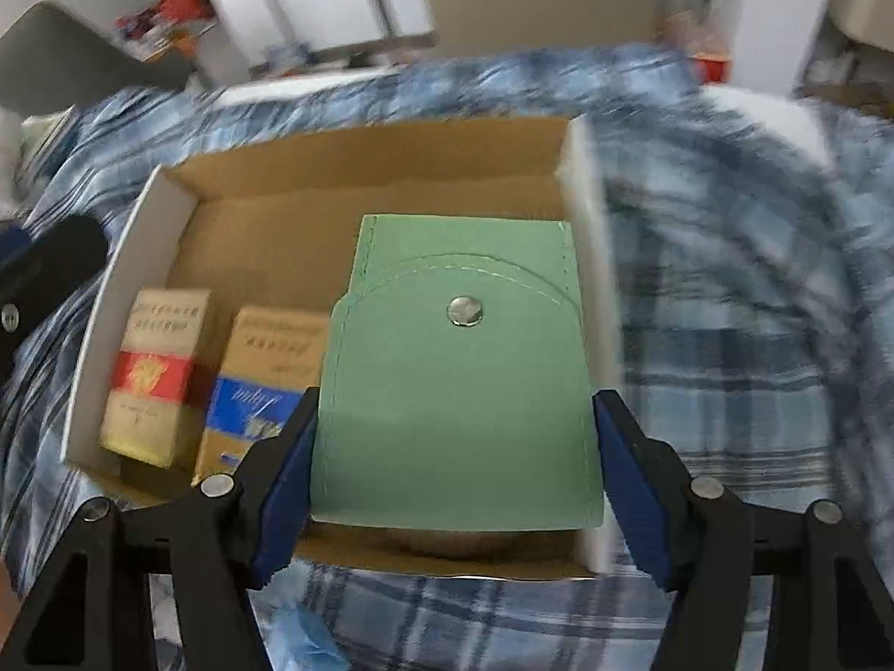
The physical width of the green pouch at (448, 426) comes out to 6.7 centimetres.
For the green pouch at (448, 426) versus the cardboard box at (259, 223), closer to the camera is the green pouch.
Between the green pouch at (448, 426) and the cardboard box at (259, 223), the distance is 18.9 centimetres.
